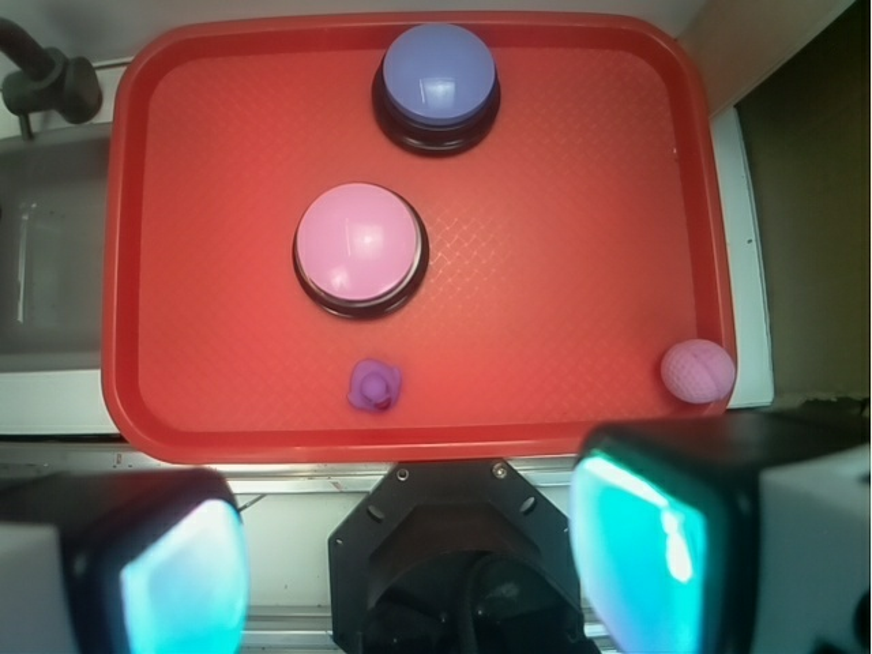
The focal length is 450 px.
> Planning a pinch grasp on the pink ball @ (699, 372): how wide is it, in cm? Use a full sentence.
To grasp the pink ball @ (699, 372), the gripper must open about 4.5 centimetres.
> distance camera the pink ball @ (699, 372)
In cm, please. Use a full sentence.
The distance between the lens and the pink ball @ (699, 372) is 27.7 centimetres.
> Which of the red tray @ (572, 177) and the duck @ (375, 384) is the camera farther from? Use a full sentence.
Comparing the duck @ (375, 384) and the red tray @ (572, 177), the more distant object is the red tray.
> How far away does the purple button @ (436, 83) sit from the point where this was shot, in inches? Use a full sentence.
The z-distance from the camera to the purple button @ (436, 83) is 11.4 inches.
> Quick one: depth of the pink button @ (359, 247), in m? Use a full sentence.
Looking through the camera, the pink button @ (359, 247) is about 0.266 metres away.
